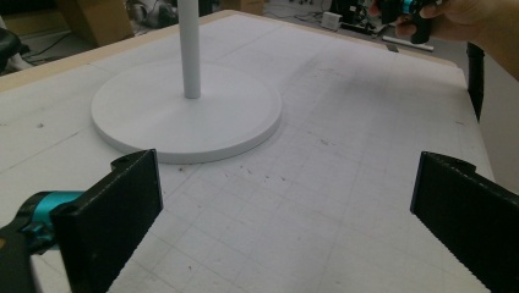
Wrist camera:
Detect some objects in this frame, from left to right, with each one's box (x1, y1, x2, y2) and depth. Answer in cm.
- cardboard box: [56, 0, 133, 46], 174.2 cm
- white round stand: [92, 61, 282, 164], 28.2 cm

